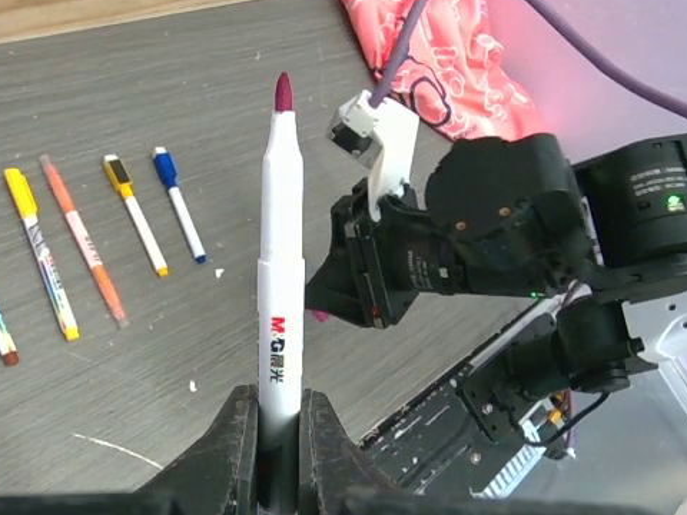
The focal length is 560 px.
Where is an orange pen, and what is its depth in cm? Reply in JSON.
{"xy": [55, 179], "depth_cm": 44.3}
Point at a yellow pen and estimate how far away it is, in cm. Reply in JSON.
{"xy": [19, 189], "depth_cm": 42.2}
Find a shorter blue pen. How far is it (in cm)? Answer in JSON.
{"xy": [162, 160], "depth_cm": 48.7}
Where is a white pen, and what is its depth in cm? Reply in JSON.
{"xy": [279, 268], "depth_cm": 11.4}
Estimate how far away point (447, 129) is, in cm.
69.8
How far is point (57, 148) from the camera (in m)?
0.46
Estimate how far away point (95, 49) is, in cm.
50.7
